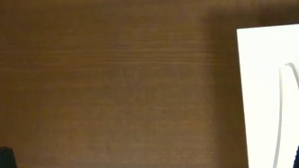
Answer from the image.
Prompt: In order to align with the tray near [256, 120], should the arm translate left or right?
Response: right

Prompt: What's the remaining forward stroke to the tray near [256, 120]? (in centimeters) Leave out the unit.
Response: 19.4

